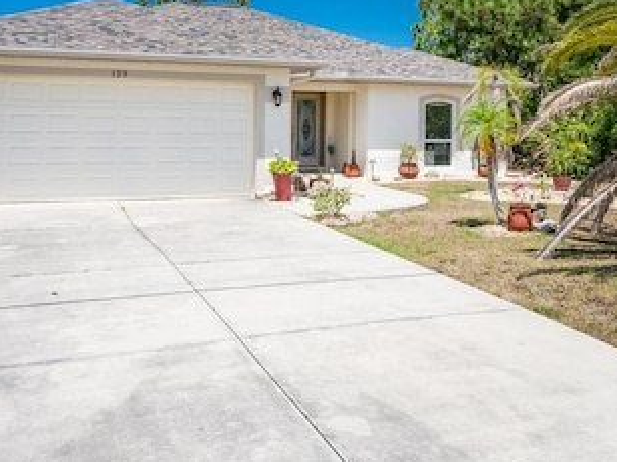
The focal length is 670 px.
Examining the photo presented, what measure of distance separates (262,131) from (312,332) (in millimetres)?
9371

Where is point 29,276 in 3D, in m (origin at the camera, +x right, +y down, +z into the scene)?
(-2.89, 0.44, 7.37)

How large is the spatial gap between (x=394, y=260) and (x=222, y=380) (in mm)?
4117

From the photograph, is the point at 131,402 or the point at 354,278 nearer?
the point at 131,402

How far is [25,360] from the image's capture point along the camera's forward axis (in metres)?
4.85

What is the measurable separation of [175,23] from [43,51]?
16.1ft

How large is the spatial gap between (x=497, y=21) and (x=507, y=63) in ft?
5.91

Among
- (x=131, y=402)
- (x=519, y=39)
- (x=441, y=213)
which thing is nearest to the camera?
(x=131, y=402)

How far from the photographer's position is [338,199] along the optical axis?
11489mm

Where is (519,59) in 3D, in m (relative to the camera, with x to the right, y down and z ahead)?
(8.53, -6.94, 25.74)

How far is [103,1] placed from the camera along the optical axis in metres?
17.8

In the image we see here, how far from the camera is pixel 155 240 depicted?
9.46 m

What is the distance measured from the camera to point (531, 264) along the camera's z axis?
8.05 metres

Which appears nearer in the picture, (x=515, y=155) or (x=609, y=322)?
(x=609, y=322)

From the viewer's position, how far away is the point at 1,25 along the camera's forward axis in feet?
45.3

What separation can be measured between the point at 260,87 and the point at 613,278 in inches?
351

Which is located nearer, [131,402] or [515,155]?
[131,402]

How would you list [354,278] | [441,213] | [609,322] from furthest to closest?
[441,213] → [354,278] → [609,322]

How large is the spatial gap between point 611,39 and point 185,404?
20.3ft

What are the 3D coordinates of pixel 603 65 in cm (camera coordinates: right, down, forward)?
(361, -202, 770)

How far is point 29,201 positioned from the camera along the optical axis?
13203mm

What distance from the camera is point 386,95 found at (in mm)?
19191

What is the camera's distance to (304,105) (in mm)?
21452
